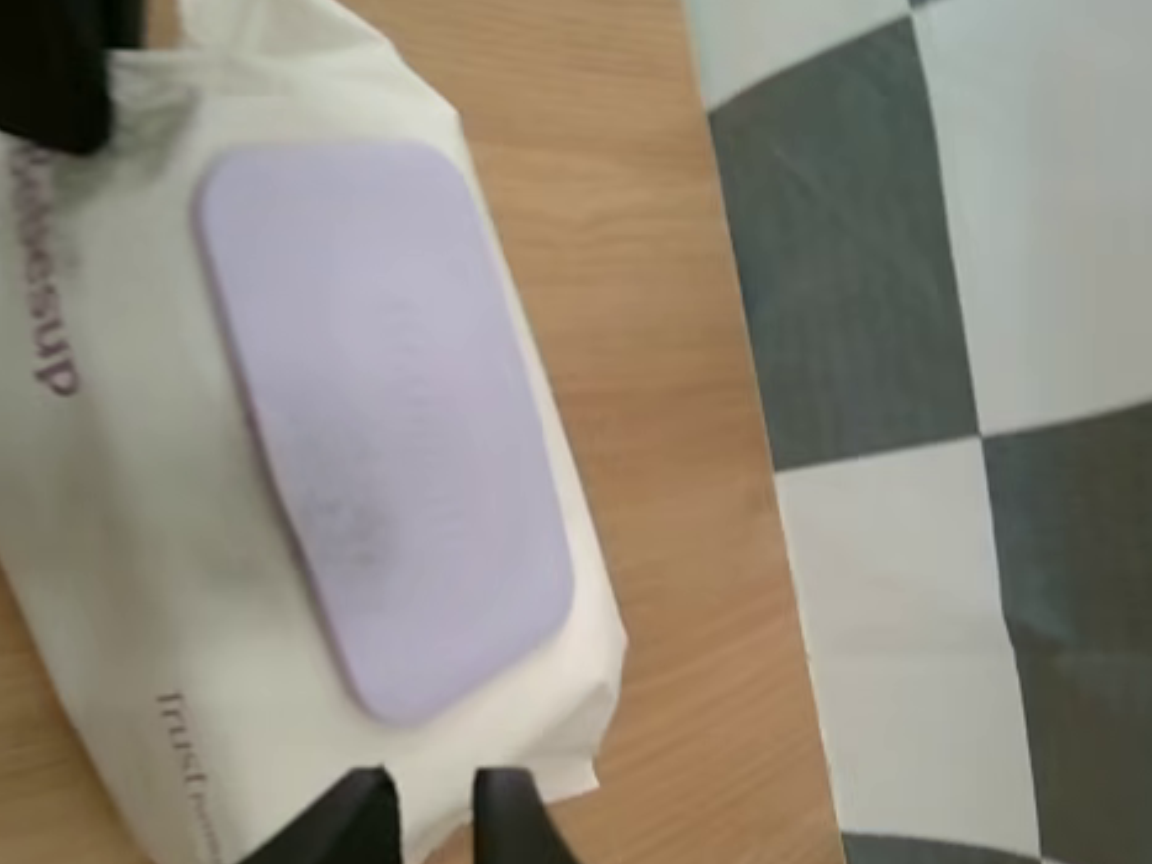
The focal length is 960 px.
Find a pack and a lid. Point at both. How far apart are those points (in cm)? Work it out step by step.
Pack: pixel (124, 556), depth: about 17.6 cm
Lid: pixel (381, 420), depth: about 19.1 cm
Difference across the image: about 5.2 cm
Depth difference = 19.1 - 17.6 = 1.5 cm
Straight-line distance = sqrt(difference across the image^2 + depth difference^2) = sqrt(5.2^2 + 1.5^2) = 5.4 cm
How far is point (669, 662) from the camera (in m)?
0.353
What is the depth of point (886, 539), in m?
0.375
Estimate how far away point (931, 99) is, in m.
0.341
